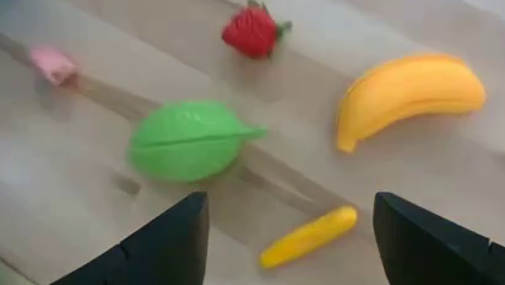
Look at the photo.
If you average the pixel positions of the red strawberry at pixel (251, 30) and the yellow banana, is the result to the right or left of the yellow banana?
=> left
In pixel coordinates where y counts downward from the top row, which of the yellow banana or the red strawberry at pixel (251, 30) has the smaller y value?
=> the red strawberry
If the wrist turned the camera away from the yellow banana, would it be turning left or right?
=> left
